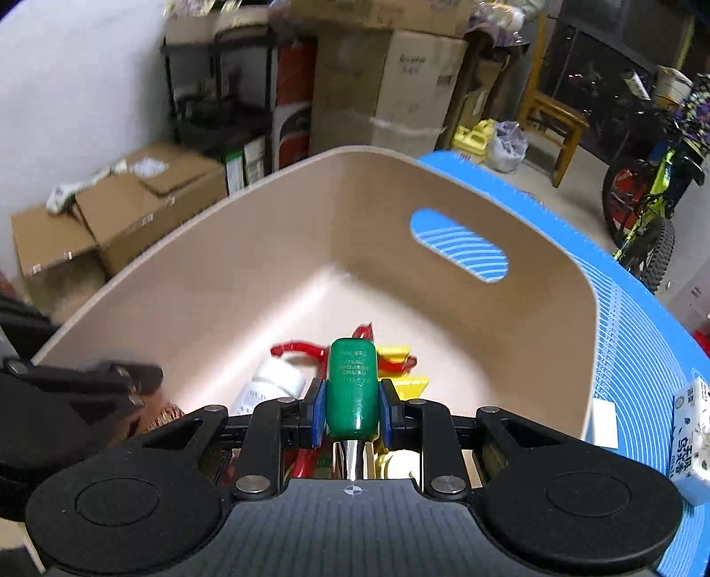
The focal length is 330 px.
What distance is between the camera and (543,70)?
63.58 inches

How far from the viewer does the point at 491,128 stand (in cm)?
134.3

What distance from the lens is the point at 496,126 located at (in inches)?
54.79

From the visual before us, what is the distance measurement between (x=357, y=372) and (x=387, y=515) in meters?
0.085

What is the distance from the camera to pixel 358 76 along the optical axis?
0.685m

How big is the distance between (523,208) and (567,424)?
0.397m

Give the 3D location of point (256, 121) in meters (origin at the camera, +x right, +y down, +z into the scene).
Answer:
(-0.283, -0.554, 0.814)

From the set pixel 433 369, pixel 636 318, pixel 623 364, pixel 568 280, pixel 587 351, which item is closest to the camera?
pixel 587 351

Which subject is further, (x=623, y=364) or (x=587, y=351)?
(x=623, y=364)

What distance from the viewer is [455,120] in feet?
3.407

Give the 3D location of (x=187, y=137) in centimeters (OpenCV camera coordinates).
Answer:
(-54.7, -57.3, 87.1)

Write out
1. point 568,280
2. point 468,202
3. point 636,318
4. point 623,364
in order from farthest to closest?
point 636,318, point 623,364, point 468,202, point 568,280

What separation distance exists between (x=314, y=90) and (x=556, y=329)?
937 millimetres

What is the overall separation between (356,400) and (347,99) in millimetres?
873

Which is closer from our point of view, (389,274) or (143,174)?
(389,274)

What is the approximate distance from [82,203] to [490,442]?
2.981 ft

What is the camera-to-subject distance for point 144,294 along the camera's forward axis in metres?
0.139

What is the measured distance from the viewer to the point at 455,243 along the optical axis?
0.345 meters

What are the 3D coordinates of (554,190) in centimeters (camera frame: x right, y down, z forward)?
(108.8, -67.0, 148.1)

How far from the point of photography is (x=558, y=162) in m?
1.555

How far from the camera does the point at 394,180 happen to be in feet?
0.740

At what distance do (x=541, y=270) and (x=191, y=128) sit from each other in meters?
0.981

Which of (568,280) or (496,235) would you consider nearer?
(568,280)
